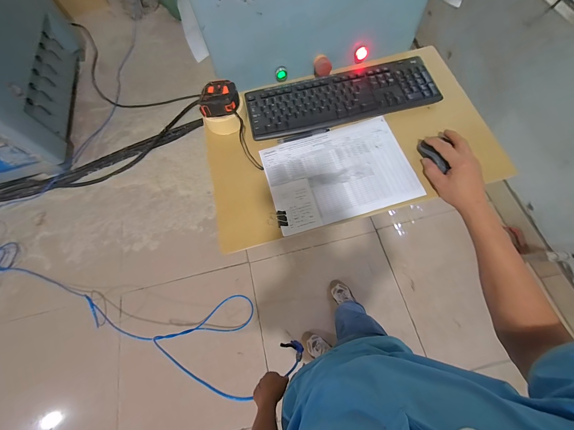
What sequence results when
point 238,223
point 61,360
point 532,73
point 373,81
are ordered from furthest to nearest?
point 61,360 > point 532,73 > point 373,81 > point 238,223

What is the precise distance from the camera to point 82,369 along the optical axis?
4.723 ft

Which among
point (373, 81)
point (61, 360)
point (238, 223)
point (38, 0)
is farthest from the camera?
point (38, 0)

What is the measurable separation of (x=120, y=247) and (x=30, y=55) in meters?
1.428

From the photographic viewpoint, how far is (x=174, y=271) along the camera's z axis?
62.53 inches

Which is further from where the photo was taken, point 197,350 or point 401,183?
point 197,350

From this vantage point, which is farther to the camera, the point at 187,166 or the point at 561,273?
the point at 187,166

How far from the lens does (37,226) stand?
1707 mm

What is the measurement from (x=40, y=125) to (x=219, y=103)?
6.023 ft

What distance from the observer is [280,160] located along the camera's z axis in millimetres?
553

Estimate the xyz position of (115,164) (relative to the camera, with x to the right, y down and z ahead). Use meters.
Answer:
(-1.224, -0.363, 1.827)

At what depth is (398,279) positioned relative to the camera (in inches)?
56.94

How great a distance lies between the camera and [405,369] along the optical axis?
368mm

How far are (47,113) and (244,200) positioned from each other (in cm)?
204.0

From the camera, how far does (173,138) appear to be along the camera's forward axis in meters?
1.855

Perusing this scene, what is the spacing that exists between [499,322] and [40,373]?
86.65 inches

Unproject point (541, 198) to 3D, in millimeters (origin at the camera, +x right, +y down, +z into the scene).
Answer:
(1248, -80, 1257)

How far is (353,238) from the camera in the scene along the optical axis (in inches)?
59.27

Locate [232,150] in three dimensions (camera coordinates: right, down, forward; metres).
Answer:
(-0.118, -0.139, 0.554)

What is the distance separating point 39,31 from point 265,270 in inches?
90.68

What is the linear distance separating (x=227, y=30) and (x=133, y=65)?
233.2cm

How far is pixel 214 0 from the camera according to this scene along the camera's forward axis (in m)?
0.458

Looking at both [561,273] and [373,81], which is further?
[561,273]
